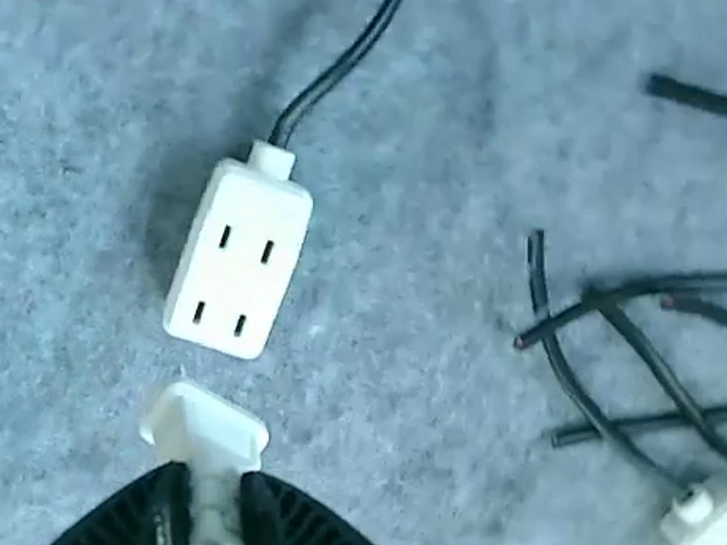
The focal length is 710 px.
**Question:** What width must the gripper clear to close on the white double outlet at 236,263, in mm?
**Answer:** 30

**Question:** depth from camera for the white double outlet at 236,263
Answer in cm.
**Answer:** 19.1

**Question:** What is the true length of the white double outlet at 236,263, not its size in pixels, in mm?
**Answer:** 57

